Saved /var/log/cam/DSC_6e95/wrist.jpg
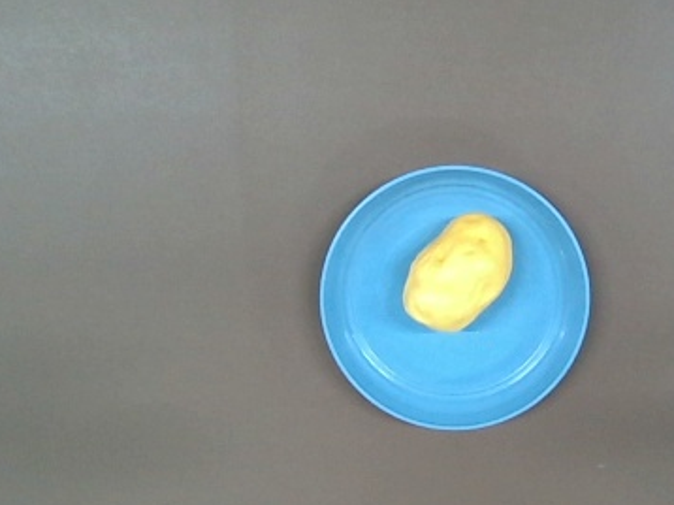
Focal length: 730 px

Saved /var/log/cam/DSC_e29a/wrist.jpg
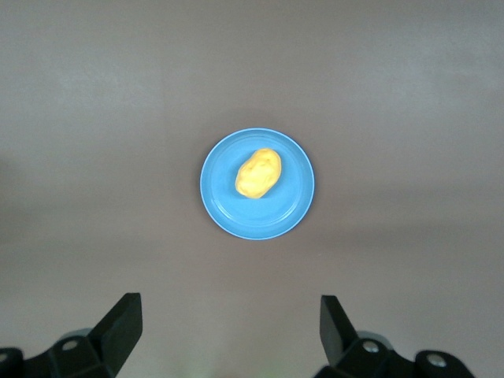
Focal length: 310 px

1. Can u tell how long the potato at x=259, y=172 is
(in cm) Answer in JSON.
{"result_cm": 9.3}
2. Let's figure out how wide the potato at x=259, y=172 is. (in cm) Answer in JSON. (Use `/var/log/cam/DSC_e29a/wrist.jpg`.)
{"result_cm": 6.1}
